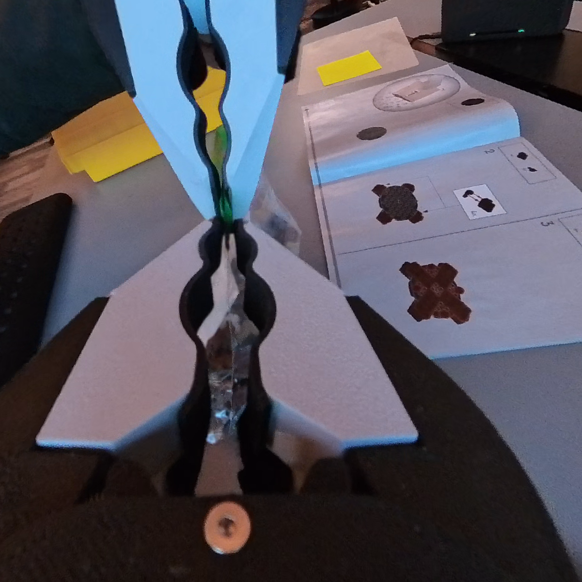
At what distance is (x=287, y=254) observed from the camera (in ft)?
0.370

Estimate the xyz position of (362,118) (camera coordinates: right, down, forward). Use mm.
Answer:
(75, -197, 436)

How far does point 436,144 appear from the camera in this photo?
359 mm

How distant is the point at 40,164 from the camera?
2535 mm

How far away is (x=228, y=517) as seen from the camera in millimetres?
55

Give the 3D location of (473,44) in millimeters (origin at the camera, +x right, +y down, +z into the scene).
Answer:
(219, -309, 495)

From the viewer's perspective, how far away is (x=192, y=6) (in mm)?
158

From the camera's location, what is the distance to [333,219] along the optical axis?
1.103 ft

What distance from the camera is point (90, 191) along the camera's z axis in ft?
1.581

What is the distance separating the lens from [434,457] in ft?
0.226

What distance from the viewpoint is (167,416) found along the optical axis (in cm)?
6.8

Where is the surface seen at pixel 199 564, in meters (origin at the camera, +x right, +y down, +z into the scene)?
(-0.012, 0.032, 0.049)
